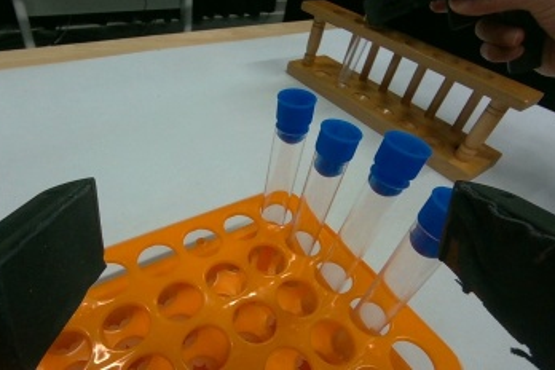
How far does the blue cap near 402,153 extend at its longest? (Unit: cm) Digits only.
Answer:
2.2
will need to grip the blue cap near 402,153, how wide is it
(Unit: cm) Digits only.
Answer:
1.4
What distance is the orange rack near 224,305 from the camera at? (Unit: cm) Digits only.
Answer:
14.3
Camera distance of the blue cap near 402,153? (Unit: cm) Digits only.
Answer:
11.3
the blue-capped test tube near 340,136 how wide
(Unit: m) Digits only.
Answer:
0.014
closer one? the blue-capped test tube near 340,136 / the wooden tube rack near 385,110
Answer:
blue-capped test tube
